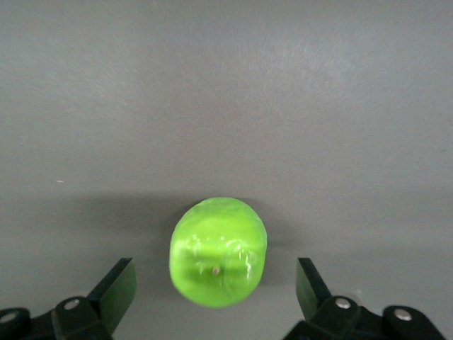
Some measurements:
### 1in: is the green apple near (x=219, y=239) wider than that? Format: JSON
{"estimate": true}

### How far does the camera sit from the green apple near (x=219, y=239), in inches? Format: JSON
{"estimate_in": 6.7}

